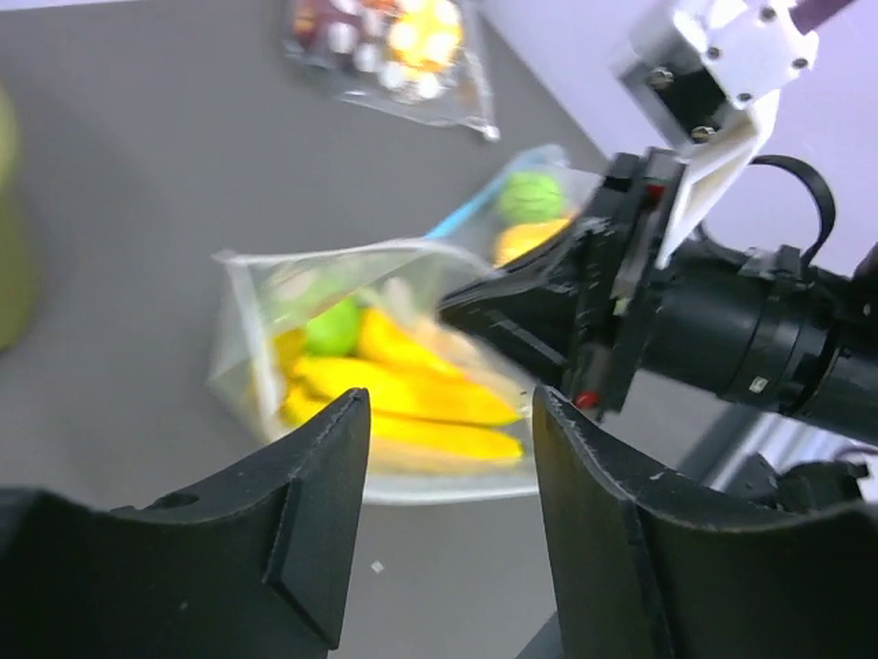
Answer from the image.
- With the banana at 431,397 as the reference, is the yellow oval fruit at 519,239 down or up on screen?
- up
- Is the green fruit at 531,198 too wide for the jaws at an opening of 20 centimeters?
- no
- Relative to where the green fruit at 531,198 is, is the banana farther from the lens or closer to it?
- closer
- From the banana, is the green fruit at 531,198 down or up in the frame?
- up
